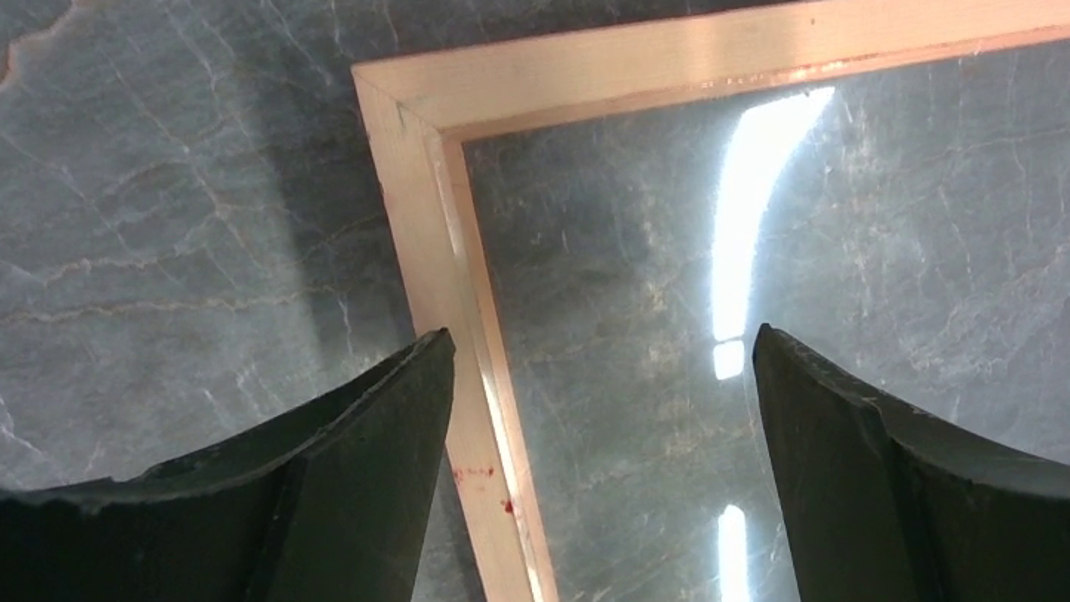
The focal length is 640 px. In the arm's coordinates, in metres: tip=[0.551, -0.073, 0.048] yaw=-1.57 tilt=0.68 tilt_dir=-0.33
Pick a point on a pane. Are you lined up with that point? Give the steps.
Pane: at (955, 214)
Spot straight below the gripper: (576, 303)
Offset right in the image: about 0.126 m
Offset up in the image: about 0.020 m
Image right, in the arm's axes = (cos(yaw), sin(yaw)) = (cos(-1.57), sin(-1.57)) = (0.001, -1.000)
Image up, in the arm's axes = (-sin(yaw), cos(yaw)) = (1.000, 0.001)
Move = offset right * image right + offset up * image up = 0.126 * (0.001, -1.000) + 0.020 * (1.000, 0.001) = (0.020, -0.126) m
New position = tip + move = (0.551, -0.073) + (0.020, -0.126) = (0.571, -0.199) m
Length of the move = sqrt(0.020^2 + (-0.126)^2) = 0.128 m
Lined up (within 0.02 m)? 0.128 >= 0.02, so no
